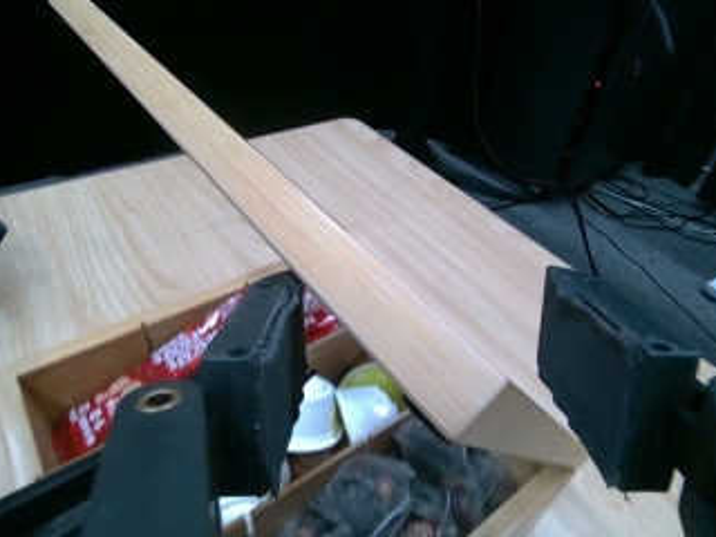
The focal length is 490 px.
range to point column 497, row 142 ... 5.6 ft
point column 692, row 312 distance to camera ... 4.6 ft
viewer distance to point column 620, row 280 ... 4.9 ft
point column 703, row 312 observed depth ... 4.6 ft
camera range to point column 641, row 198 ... 6.1 ft
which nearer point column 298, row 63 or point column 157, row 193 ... point column 157, row 193
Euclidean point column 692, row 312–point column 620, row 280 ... 0.7 ft
